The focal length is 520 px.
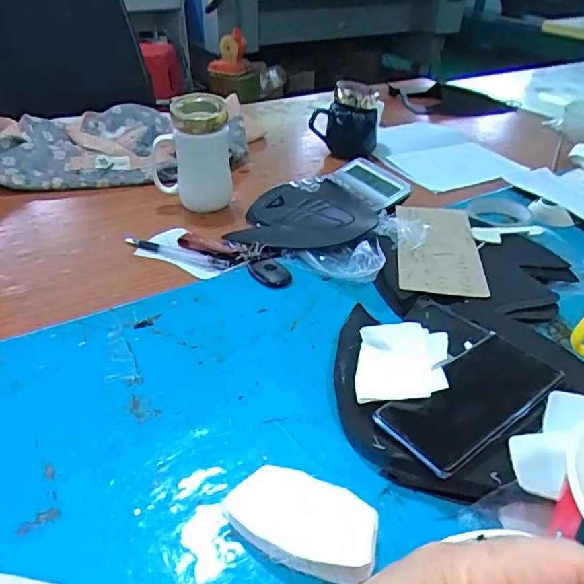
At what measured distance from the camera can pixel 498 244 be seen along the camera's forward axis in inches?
24.19

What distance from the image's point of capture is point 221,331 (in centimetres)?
52.1

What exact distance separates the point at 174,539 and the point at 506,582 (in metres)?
0.257

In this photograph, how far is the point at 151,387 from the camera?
0.458m

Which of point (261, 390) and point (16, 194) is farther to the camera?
point (16, 194)

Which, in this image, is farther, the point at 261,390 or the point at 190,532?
the point at 261,390

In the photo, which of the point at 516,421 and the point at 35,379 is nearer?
the point at 516,421

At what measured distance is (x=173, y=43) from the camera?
207.8 cm

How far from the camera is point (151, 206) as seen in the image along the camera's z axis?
0.729 metres

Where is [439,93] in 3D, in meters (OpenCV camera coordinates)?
(0.308, -0.416, 1.088)

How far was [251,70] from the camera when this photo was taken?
2327 millimetres

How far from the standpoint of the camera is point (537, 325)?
1.708ft

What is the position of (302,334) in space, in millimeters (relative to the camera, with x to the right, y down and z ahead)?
(10, 42, 520)

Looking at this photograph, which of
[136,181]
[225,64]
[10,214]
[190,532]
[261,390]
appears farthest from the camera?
[225,64]

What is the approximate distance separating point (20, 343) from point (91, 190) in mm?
334

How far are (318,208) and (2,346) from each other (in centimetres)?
39.4

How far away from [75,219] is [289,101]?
0.529 meters

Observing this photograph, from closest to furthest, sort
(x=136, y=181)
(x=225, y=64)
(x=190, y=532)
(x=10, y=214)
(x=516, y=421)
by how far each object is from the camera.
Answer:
(x=190, y=532) < (x=516, y=421) < (x=10, y=214) < (x=136, y=181) < (x=225, y=64)

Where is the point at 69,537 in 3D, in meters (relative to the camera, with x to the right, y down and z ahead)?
(-0.150, 0.166, 0.351)

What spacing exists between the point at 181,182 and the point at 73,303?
29.1 centimetres

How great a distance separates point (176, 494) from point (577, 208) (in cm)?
63.9

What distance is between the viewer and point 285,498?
0.365m

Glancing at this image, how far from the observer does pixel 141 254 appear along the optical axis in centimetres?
64.1
